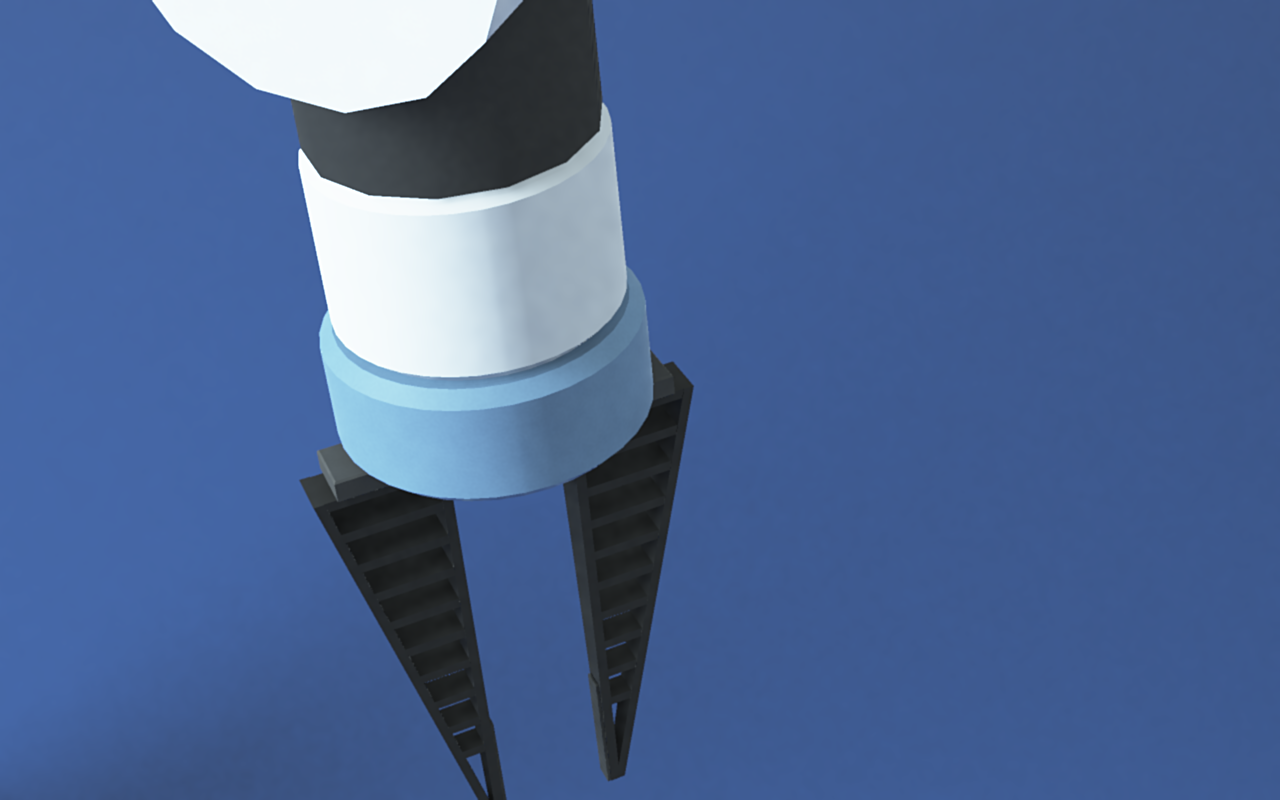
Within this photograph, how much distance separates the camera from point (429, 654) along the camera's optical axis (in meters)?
0.50

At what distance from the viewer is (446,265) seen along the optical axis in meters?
0.40

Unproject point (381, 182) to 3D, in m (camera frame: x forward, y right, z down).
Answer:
(0.396, -0.052, -0.044)

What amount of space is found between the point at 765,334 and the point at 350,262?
2.517 ft

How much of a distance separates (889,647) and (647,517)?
504mm

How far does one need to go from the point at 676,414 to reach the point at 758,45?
0.98 m

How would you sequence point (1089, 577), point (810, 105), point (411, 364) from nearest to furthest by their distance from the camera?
point (411, 364), point (1089, 577), point (810, 105)

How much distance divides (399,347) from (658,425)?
88 millimetres

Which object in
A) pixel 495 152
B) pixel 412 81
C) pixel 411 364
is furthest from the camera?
pixel 411 364

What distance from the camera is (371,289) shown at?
413 mm

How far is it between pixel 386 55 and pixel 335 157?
0.04m

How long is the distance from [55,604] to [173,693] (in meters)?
0.09

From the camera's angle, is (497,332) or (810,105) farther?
(810,105)

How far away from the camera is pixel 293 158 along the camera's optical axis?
127.0cm

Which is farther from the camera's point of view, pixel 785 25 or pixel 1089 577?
pixel 785 25

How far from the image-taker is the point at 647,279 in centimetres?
120.0

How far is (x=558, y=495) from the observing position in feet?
3.44

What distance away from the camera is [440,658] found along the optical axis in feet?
1.63

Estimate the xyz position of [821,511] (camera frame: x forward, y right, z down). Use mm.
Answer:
(1055, 98, 60)

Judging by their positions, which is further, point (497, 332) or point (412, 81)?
point (497, 332)

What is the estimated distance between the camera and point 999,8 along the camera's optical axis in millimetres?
1488

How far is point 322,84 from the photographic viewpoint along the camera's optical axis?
0.37m

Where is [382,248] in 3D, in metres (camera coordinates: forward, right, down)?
(0.404, -0.053, -0.031)
